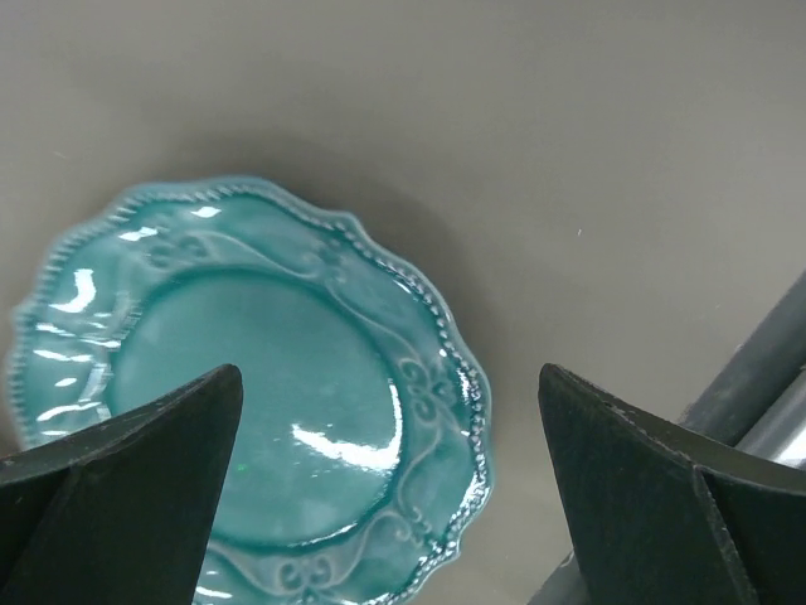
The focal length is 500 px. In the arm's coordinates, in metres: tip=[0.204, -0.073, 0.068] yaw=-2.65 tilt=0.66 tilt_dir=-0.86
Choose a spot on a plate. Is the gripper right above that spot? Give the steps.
Plate: pixel (359, 475)
Going straight down, the gripper lands at: (406, 340)
Error right in the image ≈ -0.022 m
Error up in the image ≈ -0.066 m
Image right, in the arm's axes = (cos(yaw), sin(yaw)) = (cos(-2.65), sin(-2.65)) = (-0.882, -0.472)
Image up, in the arm's axes = (-sin(yaw), cos(yaw)) = (0.472, -0.882)
Move = error right × image right + error up × image up = -0.022 × (-0.882, -0.472) + (-0.066) × (0.472, -0.882) = (-0.012, 0.069) m
Goal = tip + move = (0.204, -0.073) + (-0.012, 0.069) = (0.192, -0.004) m
Length of the move = √((-0.012)² + 0.069²) = 0.070 m
Lined up (within 0.02 m)? 0.070 ≥ 0.02, so no
